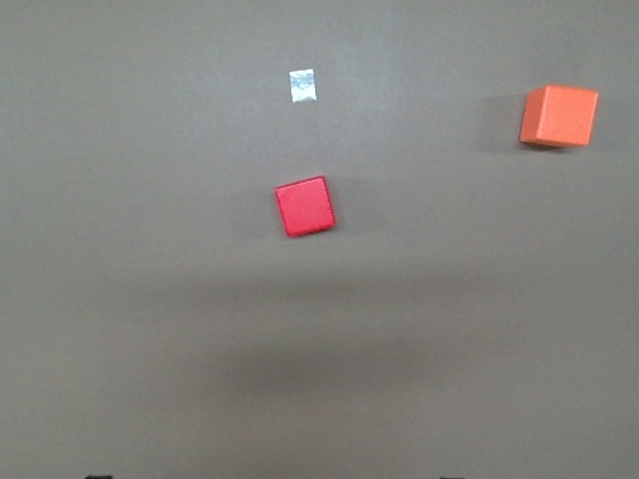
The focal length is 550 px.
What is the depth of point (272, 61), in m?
0.534
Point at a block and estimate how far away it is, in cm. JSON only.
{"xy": [557, 120], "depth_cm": 49.5}
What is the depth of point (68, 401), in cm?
61.5
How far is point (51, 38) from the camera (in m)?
0.533
